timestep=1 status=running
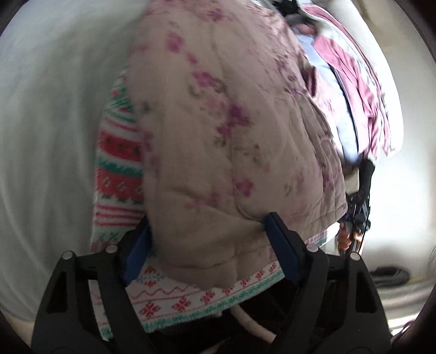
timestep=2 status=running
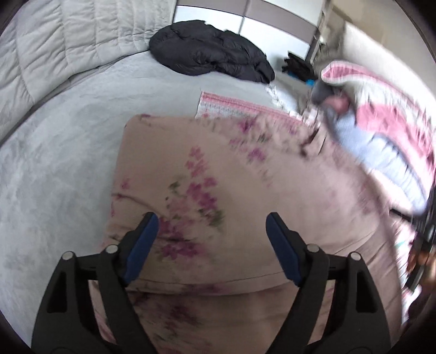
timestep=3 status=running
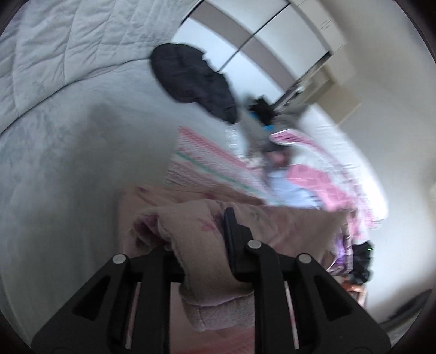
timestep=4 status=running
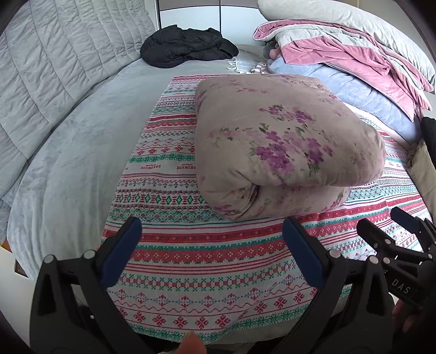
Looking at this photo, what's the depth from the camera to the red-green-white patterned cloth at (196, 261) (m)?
Estimated at 0.185 metres.
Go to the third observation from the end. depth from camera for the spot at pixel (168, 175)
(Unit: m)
Roughly 0.156 metres.
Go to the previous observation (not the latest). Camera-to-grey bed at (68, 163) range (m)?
Around 0.213 metres.
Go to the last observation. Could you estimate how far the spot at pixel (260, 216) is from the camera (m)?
About 0.203 metres from the camera.
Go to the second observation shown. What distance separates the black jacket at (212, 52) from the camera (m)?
Depth: 0.470 metres.
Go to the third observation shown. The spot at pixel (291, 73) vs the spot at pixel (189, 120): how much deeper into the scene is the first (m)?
1.056 metres behind.
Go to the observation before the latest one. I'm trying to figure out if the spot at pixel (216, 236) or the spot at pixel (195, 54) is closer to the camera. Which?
The spot at pixel (216, 236) is closer to the camera.
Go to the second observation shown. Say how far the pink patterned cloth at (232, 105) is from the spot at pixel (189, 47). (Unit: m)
0.325 metres or so.
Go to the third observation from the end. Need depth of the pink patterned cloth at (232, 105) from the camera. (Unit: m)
Depth: 0.396 metres.
